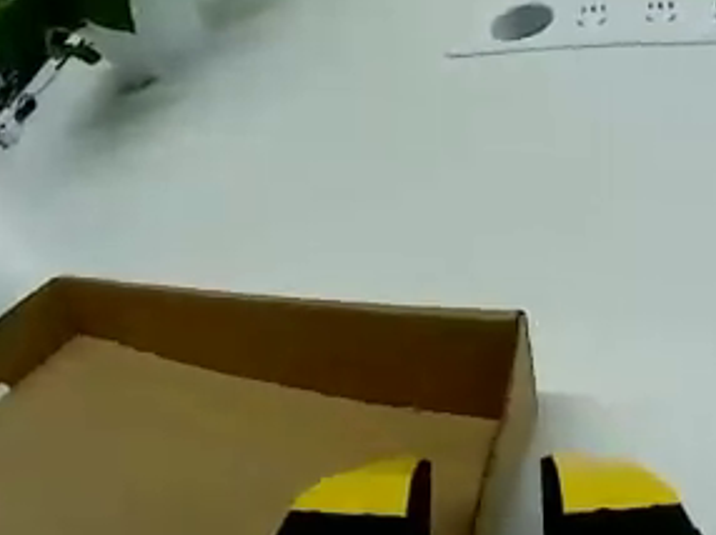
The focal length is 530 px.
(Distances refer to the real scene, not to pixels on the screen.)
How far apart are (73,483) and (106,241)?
295 millimetres

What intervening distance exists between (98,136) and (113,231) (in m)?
0.262

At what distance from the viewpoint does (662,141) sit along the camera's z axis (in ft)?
0.734

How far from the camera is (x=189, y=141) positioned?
47.1 cm

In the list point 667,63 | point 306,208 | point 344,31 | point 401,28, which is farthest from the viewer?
point 344,31

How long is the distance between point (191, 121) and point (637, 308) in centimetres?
44.2

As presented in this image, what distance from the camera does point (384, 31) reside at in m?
0.407

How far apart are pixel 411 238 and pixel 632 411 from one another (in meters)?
0.141

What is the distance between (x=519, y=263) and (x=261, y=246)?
16.6 centimetres

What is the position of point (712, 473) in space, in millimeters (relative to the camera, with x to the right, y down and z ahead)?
(118, 77, 145)

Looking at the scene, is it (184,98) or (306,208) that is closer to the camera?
(306,208)

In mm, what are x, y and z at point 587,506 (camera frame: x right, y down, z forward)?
(37, 43, 79)

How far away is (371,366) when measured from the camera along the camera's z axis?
0.608ft

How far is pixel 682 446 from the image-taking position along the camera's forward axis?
156 millimetres

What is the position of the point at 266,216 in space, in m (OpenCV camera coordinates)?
(-0.061, -0.033, 0.344)

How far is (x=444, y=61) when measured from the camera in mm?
343

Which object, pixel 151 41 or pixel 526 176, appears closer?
pixel 526 176

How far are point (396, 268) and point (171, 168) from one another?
285 mm

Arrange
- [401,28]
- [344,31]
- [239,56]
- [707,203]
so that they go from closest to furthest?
[707,203] → [401,28] → [344,31] → [239,56]

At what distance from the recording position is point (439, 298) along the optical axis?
24.3cm

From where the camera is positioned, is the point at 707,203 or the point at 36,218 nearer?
the point at 707,203

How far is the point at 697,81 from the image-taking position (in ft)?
0.753

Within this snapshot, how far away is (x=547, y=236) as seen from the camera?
231 mm
